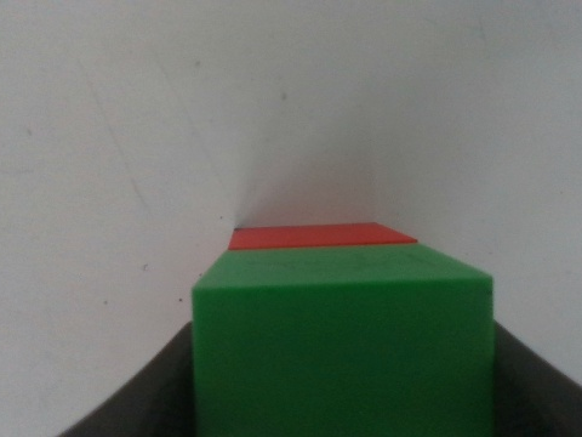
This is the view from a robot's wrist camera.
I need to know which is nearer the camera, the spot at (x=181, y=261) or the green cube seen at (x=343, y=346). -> The green cube seen at (x=343, y=346).
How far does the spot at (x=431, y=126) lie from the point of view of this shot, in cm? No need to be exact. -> That's 20 cm.
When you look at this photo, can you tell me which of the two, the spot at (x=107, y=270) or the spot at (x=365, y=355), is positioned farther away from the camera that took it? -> My answer is the spot at (x=107, y=270).
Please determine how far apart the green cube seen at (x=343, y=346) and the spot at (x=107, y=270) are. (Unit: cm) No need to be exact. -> The distance is about 12 cm.
